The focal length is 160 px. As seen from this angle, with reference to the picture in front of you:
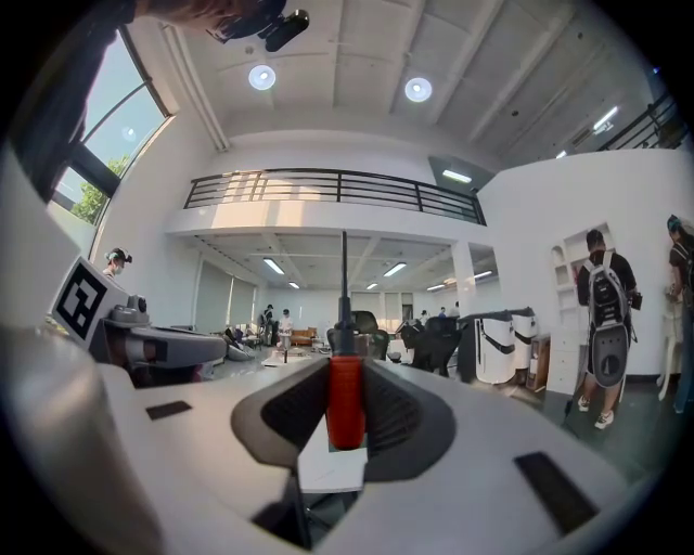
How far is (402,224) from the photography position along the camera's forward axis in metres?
2.462

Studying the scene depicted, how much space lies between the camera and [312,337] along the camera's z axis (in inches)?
241.96

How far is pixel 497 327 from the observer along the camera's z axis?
1528 mm

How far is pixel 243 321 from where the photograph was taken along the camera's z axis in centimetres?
528.5

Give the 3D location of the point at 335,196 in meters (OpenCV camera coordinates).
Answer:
(-0.265, -1.434, 2.637)

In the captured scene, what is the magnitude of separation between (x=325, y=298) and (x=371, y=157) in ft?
16.398

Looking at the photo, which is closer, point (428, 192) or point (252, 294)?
point (428, 192)

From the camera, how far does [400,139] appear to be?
9.908ft

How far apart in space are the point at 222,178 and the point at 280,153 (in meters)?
1.295

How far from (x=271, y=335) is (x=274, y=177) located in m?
5.612

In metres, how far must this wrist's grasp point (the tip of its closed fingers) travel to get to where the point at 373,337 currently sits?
1.194

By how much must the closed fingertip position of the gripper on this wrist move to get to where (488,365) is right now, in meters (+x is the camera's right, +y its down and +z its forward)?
(1.629, 0.962, 1.361)

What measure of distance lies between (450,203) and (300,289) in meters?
5.717

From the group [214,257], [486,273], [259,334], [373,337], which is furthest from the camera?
[259,334]

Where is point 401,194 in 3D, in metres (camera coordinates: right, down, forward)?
(0.946, -1.597, 2.791)

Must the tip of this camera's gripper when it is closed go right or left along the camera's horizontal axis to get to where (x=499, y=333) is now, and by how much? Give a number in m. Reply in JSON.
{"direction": "right", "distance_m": 1.755}

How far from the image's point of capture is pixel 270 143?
2849 millimetres

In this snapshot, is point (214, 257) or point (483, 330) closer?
point (483, 330)

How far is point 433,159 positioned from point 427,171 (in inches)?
47.79

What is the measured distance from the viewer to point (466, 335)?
5.977ft

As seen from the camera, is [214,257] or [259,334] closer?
[214,257]

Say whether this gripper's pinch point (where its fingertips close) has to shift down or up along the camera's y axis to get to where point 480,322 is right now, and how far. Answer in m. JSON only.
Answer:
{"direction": "down", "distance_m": 0.468}

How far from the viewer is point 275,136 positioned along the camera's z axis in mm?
2778

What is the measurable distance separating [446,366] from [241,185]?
13.625 ft

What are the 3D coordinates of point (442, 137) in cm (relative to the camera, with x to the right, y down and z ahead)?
(246.6, -384.3, 322.7)

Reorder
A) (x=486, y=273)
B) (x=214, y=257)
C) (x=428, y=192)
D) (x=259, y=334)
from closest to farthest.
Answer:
(x=428, y=192)
(x=214, y=257)
(x=486, y=273)
(x=259, y=334)

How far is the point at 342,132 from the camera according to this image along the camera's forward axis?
2885 mm
